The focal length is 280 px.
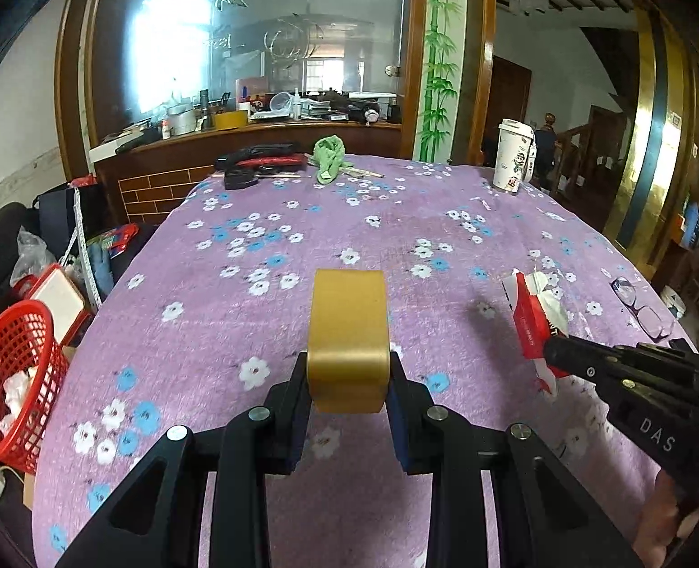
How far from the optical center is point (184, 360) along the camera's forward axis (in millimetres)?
186

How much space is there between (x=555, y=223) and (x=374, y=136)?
592 mm

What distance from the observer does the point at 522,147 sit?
50.4 cm

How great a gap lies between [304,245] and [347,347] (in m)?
0.239

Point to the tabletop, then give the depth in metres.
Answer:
(332, 223), 0.374 metres

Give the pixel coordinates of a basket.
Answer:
[21, 381]

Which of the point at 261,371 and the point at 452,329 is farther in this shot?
the point at 452,329

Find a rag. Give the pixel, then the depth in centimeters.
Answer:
(330, 158), 53.0 centimeters

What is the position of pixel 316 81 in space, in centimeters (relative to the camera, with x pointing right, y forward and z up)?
(-11.5, 78.3, 71.5)

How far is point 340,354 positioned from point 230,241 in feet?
0.928

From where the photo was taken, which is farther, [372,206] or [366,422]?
[372,206]

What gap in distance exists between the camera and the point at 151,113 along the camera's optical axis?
762 mm

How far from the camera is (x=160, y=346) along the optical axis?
0.191 meters

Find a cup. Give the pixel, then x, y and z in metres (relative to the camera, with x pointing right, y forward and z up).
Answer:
[513, 158], at (0.389, 0.527, 0.301)

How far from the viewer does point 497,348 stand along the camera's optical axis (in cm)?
21.4

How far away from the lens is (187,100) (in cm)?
74.8

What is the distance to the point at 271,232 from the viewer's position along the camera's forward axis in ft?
1.139

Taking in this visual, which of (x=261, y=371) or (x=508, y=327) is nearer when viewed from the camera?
(x=261, y=371)

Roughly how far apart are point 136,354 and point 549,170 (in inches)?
139.41

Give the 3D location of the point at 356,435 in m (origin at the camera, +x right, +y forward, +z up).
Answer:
(0.004, 0.156, -0.095)

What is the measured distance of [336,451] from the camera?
146mm
